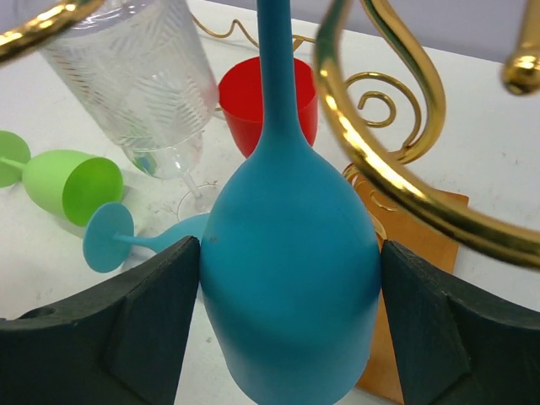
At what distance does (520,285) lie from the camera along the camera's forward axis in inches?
13.25

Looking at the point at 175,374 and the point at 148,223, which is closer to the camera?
the point at 175,374

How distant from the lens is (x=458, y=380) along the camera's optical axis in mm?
76

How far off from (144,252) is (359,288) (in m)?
0.354

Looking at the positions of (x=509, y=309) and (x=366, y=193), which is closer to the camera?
(x=509, y=309)

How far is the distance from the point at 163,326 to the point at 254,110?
211 millimetres

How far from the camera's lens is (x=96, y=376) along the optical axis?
0.073 metres

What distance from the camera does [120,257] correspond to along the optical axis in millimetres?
412

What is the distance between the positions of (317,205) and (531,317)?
6.0cm

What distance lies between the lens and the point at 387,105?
0.473 metres

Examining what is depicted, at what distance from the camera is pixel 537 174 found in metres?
0.397

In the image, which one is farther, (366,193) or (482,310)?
(366,193)

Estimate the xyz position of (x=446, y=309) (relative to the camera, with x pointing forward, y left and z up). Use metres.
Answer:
(0.082, -0.041, -0.025)

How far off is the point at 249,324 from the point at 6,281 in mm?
437

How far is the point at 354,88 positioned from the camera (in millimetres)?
518

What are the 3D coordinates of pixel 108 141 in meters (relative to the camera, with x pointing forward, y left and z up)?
(0.537, 0.229, 0.087)

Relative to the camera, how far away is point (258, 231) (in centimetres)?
11.2

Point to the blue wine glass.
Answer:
[288, 270]

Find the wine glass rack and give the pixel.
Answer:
(415, 211)
